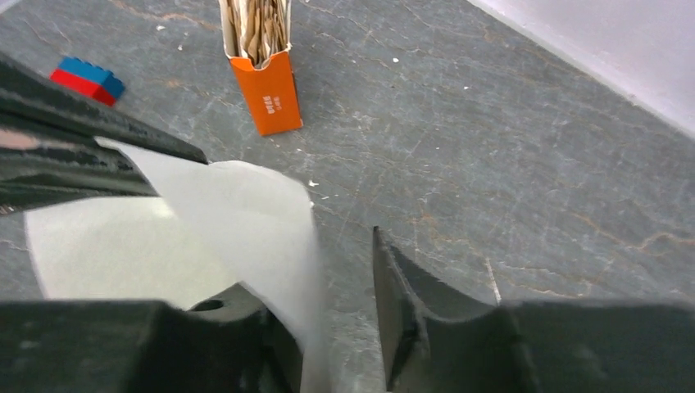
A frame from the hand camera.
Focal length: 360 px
As seen in the photo, which lies farther from the camera: the surface at 174,152 or the surface at 212,21? The surface at 212,21
Which of these two is further from the camera: the surface at 384,52, the surface at 626,237? The surface at 384,52
What distance separates the surface at 674,141 from the surface at 626,237 in cm? A rough figure will do. 15 cm
How far from the camera would you say the surface at 321,18 is in cm? A rough figure will do. 49 cm
Work out how far the surface at 674,141 is from the camera's viewpoint. Use cm. A rough figure will do. 43 cm
For this image, determine the depth of the surface at 173,24. Use cm. A rough figure will do. 48 cm
